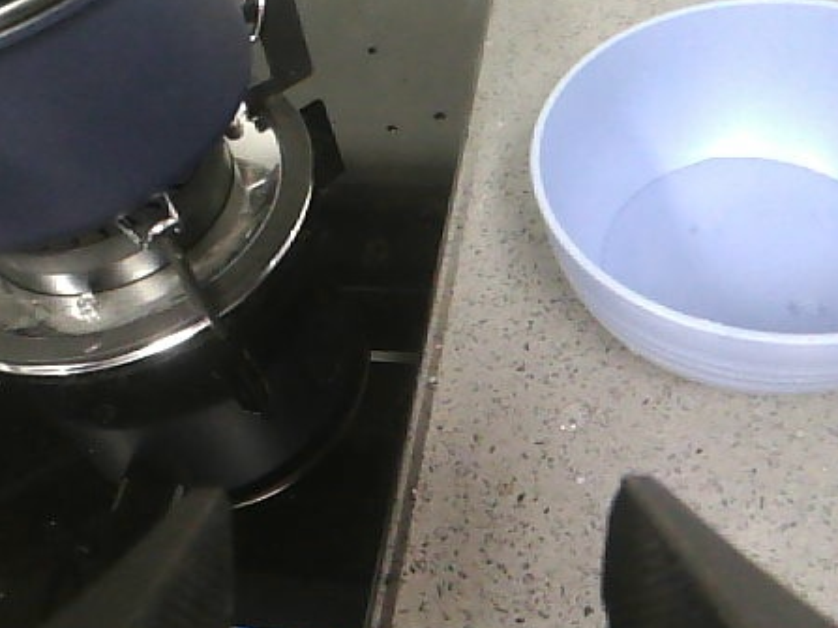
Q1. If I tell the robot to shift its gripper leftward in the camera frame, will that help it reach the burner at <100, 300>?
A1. yes

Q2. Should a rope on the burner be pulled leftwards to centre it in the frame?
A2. no

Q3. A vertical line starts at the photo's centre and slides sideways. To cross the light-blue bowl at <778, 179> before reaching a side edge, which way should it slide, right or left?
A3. right

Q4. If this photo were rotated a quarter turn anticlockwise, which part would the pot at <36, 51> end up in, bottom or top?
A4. bottom

